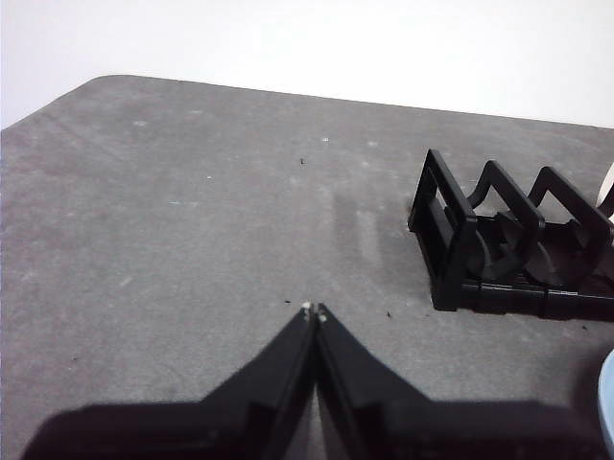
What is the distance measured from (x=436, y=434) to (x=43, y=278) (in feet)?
1.059

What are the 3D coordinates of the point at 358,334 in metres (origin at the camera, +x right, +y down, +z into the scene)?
(0.030, 0.071, 0.294)

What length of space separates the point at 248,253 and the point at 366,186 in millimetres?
183

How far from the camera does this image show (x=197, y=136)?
1.789ft

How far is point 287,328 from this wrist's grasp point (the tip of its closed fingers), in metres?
0.023

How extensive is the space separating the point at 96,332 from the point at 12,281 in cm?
8.1

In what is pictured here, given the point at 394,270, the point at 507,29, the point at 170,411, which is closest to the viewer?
the point at 170,411

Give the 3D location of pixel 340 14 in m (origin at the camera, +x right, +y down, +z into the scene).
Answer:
(0.041, -0.341, 0.691)

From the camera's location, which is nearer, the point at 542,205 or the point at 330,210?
the point at 330,210

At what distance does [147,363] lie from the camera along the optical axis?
255 mm

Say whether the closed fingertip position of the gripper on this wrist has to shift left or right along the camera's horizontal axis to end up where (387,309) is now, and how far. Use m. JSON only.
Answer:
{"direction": "right", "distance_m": 0.054}

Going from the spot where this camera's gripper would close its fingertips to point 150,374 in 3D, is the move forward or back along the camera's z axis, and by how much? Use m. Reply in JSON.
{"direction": "forward", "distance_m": 0.116}

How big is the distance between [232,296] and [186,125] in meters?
0.340

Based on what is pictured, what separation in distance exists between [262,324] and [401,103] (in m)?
0.585

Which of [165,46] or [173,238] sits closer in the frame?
[173,238]

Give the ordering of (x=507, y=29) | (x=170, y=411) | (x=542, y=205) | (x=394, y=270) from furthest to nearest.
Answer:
(x=507, y=29) → (x=542, y=205) → (x=394, y=270) → (x=170, y=411)

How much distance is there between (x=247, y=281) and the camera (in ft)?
1.069

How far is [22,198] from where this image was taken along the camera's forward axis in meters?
0.383

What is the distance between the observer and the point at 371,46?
71.5 centimetres

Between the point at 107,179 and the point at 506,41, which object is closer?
the point at 107,179

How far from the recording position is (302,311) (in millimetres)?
125

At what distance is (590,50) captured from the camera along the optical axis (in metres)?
0.712

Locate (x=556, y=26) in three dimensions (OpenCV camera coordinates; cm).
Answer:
(38.5, -32.5, 69.3)

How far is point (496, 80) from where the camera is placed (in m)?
0.743

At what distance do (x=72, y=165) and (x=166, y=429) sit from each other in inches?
18.20

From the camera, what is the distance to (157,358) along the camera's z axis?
0.848 feet

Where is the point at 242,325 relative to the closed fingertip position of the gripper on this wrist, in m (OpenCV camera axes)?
(-0.048, 0.036, 0.156)
